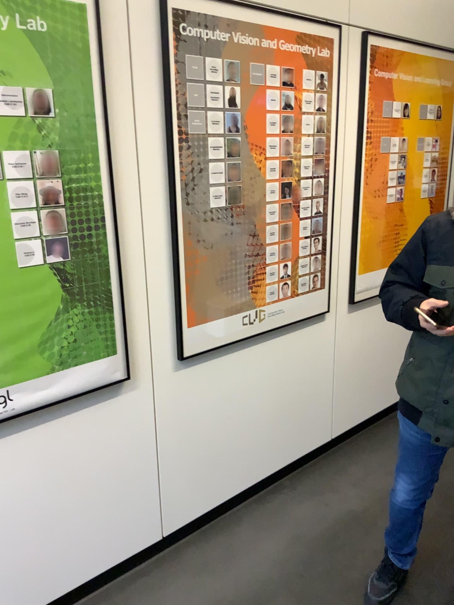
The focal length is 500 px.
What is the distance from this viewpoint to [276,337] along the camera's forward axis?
91.3 inches

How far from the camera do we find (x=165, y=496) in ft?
6.83

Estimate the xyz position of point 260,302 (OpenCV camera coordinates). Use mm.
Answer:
(148, 29, 2184)

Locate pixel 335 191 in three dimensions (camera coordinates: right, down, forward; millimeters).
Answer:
(526, -501, 2410)

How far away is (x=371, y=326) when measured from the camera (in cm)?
288

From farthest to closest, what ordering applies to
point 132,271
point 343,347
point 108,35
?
point 343,347, point 132,271, point 108,35

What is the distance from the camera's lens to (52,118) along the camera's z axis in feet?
4.78

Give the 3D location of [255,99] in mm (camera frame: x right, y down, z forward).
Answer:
(113, -760, 1943)

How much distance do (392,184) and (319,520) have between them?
172cm

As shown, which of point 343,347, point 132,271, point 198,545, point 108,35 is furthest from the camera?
point 343,347

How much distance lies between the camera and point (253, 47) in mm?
1888

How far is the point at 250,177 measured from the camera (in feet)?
6.59

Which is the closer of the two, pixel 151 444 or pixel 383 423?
pixel 151 444

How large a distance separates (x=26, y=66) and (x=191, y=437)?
4.87 ft

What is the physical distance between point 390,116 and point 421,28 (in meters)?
0.56

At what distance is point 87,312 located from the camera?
165 centimetres

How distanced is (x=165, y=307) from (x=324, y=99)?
1163mm

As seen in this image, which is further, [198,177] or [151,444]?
[151,444]

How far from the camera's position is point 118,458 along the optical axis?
188 cm

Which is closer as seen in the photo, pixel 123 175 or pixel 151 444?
pixel 123 175

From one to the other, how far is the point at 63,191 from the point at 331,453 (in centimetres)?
202

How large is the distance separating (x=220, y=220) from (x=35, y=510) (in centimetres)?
122

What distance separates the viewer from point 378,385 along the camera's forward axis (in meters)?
3.05
